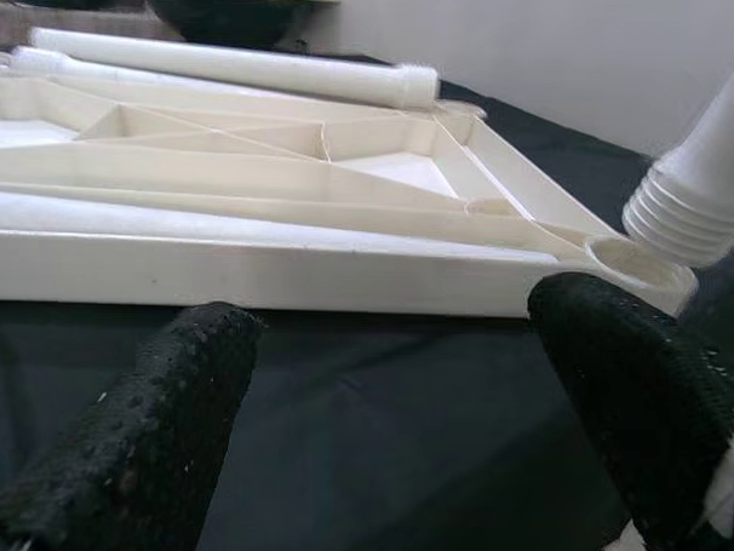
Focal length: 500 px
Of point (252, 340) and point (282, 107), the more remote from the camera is point (282, 107).
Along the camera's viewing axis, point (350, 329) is 243 mm out.
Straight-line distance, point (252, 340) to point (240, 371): 9 mm.
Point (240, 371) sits 92 mm from the camera.
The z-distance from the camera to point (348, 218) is 277 mm.
